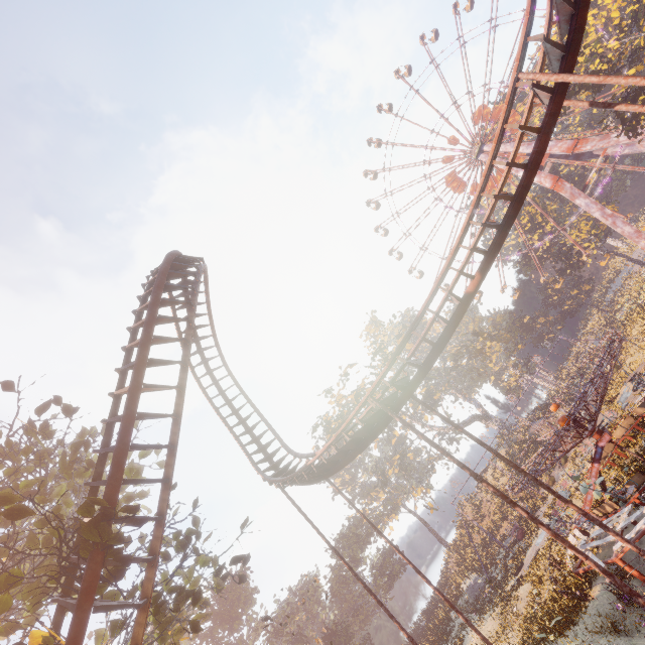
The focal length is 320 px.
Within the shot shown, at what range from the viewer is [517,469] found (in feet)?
34.1

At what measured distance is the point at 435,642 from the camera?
2984cm

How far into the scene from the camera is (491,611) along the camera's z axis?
840 inches

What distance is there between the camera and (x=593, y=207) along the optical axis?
3900cm

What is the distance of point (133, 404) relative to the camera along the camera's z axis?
31.4 ft

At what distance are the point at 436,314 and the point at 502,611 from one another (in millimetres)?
21485

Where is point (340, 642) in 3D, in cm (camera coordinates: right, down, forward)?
(224, 4059, 4091)

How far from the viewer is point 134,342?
11.2 metres

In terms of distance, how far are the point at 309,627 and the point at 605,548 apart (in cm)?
6448

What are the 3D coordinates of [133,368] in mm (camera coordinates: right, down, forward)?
(-5960, 1446, 10172)

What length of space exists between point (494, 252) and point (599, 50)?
33.5m

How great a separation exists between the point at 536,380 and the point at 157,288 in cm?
7961

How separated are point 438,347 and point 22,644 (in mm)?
12527

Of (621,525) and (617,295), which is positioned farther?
(617,295)

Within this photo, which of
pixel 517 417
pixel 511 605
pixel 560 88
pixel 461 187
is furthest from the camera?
pixel 461 187

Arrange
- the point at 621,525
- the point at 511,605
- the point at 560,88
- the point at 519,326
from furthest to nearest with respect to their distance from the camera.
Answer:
the point at 519,326 > the point at 511,605 > the point at 621,525 > the point at 560,88

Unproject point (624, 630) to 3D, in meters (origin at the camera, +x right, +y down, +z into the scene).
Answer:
(9.96, 10.16, 10.64)

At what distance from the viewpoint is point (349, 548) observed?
60.8m

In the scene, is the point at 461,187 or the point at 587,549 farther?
the point at 461,187

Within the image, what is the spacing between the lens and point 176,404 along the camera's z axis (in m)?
10.5

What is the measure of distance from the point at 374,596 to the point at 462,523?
4010 centimetres

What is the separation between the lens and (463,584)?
3638cm

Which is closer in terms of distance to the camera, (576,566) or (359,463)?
(576,566)
